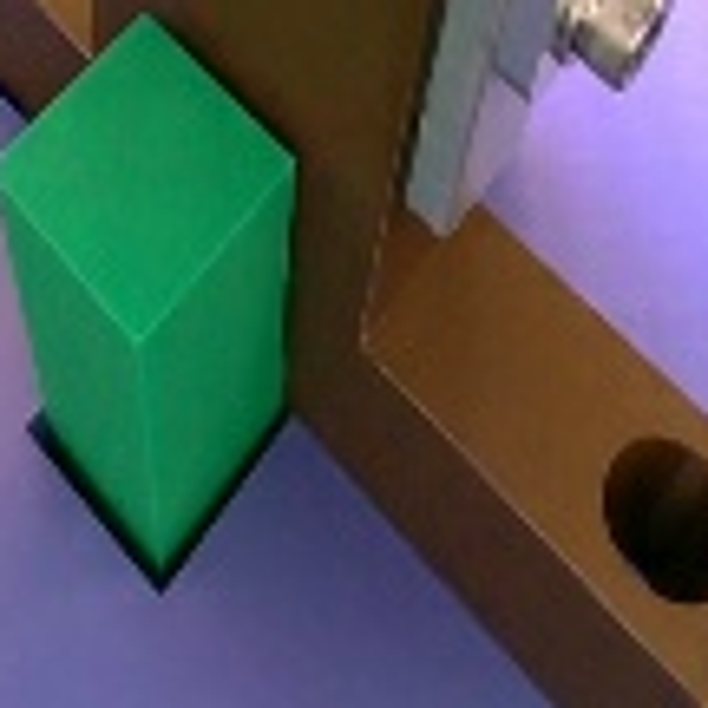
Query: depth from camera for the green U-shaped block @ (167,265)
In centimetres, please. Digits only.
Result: 12.9
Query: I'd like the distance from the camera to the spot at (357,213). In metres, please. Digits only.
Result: 0.144
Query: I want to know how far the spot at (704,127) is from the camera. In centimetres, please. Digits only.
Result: 22.1
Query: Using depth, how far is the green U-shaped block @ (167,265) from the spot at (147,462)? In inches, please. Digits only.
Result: 1.0
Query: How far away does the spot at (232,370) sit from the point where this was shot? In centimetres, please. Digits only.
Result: 15.6
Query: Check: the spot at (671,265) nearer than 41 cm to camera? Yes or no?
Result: Yes.
